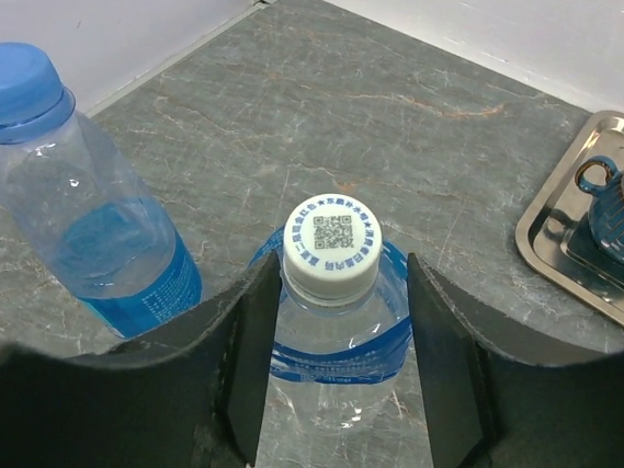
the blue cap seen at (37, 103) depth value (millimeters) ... 141
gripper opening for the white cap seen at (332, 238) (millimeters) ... 29
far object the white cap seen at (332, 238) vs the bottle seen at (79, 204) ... bottle
